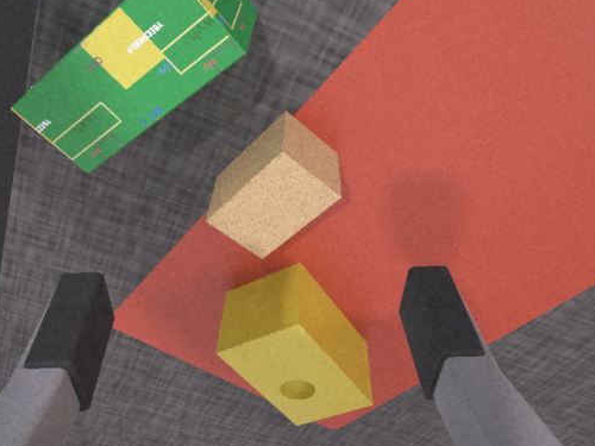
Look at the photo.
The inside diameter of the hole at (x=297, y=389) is 26 mm.
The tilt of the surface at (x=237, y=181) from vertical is 0°.
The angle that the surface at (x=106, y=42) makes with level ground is 0°.
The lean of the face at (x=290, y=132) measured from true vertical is 0°.
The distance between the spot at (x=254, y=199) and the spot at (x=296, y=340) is 115 mm.
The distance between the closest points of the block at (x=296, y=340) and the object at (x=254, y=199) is 53 mm.
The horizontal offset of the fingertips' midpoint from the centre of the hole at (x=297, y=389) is 236 mm.
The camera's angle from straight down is 41°.
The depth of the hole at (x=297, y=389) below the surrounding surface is 6 mm.
